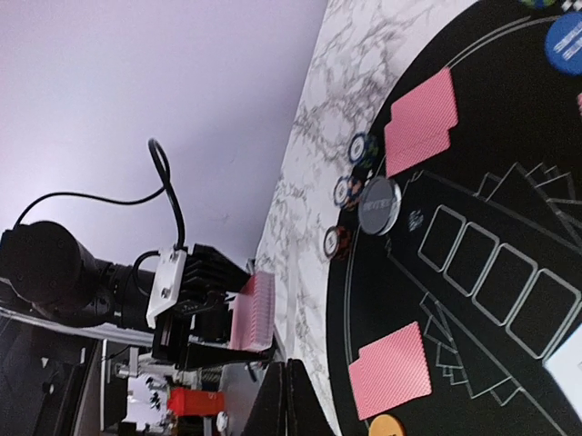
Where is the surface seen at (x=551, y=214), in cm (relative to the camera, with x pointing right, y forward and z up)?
(16.1, 14.0, 0.1)

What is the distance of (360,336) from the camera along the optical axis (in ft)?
0.990

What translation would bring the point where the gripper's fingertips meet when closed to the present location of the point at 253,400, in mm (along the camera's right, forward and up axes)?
(-64, 480, -332)

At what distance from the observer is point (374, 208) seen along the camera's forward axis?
314 millimetres

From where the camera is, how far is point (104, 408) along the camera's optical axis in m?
0.772

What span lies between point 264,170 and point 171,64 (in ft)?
1.066

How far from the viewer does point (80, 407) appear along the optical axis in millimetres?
3241

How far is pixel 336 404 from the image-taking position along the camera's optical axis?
310 millimetres

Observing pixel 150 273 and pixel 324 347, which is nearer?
pixel 150 273

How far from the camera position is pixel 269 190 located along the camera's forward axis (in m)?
0.756

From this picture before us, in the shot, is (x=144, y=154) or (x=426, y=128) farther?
(x=144, y=154)

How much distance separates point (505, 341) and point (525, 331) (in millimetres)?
16

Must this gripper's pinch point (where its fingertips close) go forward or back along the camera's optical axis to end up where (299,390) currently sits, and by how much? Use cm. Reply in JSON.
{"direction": "back", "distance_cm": 2.0}

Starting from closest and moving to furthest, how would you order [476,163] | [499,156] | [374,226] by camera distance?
[499,156] → [476,163] → [374,226]

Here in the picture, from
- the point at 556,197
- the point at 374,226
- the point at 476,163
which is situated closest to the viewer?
the point at 556,197

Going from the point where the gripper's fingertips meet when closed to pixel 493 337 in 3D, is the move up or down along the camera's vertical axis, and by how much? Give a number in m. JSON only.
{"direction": "down", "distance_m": 0.028}

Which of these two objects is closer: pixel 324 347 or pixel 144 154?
pixel 324 347

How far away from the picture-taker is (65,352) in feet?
2.712

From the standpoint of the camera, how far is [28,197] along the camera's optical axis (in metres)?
0.611

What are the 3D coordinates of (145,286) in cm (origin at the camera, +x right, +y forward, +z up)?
(-11.5, 24.0, -5.9)

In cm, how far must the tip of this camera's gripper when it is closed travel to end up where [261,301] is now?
14.4

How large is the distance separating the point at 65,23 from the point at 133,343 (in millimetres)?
843

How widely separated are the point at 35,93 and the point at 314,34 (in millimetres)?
657

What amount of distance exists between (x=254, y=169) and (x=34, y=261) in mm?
590

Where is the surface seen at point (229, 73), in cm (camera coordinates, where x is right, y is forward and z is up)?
(-11.6, 62.1, 30.7)

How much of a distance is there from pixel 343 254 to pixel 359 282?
44 millimetres

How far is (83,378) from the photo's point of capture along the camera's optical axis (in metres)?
3.580
